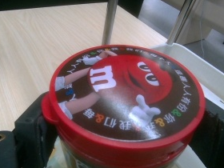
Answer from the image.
Query: How far does the red lid at (125, 100) lie from the point of view of this shot?
(A) 7.2 cm
(B) 11.5 cm
(C) 18.5 cm
(D) 29.7 cm
Result: A
Query: How far does the spot at pixel (54, 66) lie from the point of view of this shot?
(A) 36.4 cm
(B) 18.6 cm
Result: A
Query: How far does the spot at pixel (99, 20) lie from the point of view of this shot?
(A) 55.4 cm
(B) 25.9 cm
Result: A
Query: How far does the spot at pixel (102, 62) lie from the point of view of this shot?
(A) 1.6 cm
(B) 5.1 cm
(C) 9.0 cm
(D) 2.9 cm
Result: C
Query: How far does the spot at pixel (58, 73) lie from the point of view of this shot?
(A) 4.1 cm
(B) 8.2 cm
(C) 2.0 cm
(D) 16.5 cm
Result: B
Query: How far does the spot at pixel (147, 99) lie from the point of view of this shot?
(A) 4.1 cm
(B) 7.3 cm
(C) 12.8 cm
Result: B
